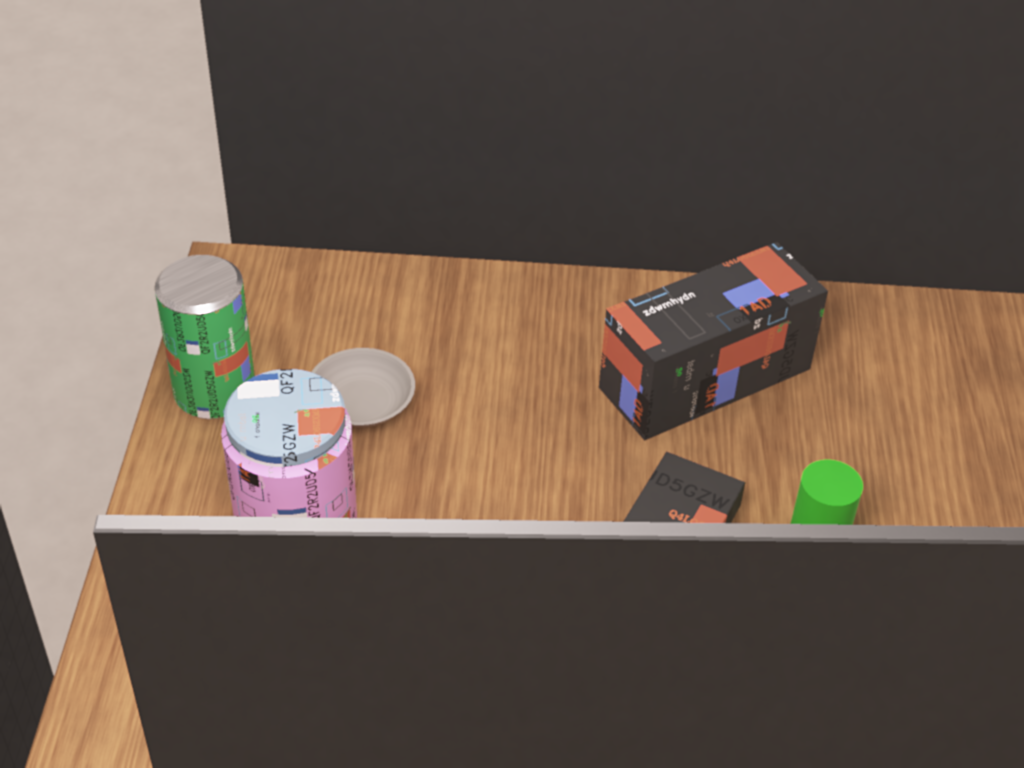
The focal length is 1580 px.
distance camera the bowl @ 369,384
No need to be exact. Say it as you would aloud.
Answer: one hundred twenty-nine centimetres
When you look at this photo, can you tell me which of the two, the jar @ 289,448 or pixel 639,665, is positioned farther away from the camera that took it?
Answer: the jar @ 289,448
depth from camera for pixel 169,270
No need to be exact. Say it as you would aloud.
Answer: one hundred twenty centimetres
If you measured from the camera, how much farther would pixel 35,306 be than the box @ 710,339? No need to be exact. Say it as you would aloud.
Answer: one hundred forty-eight centimetres
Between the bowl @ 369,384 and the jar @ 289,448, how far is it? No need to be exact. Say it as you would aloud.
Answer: twenty-five centimetres
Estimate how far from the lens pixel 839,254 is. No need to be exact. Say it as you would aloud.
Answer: one hundred fifty-nine centimetres
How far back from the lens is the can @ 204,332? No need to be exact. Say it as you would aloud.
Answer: one hundred nineteen centimetres
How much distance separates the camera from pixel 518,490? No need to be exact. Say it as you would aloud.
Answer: one hundred twenty-two centimetres
